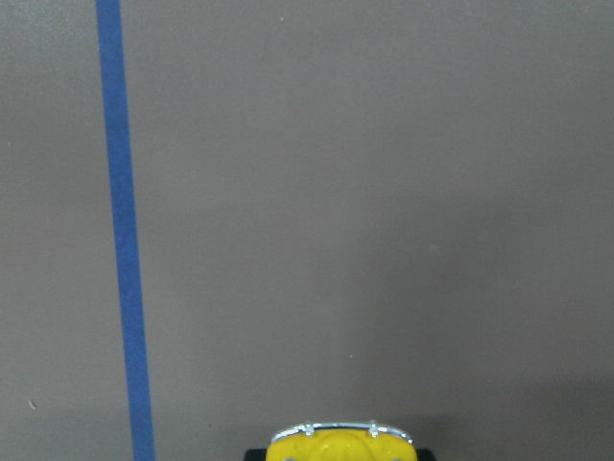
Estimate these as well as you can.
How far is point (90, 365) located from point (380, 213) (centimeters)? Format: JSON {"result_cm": 14.9}
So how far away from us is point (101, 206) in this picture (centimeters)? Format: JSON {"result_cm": 19.6}
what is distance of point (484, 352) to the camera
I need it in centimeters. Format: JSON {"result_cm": 20.7}
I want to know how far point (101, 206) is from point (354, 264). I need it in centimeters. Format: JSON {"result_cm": 11.5}
